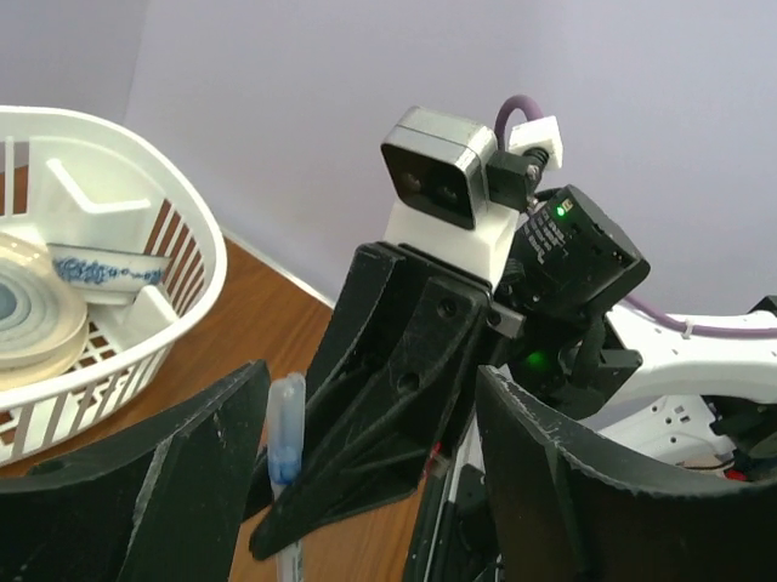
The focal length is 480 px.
If the camera wanted to lean toward the white plug, which way would it lean, right or left? Answer: right
After a quarter turn to the left, which edge would the white plug be closer to, the bottom or top? Answer: top
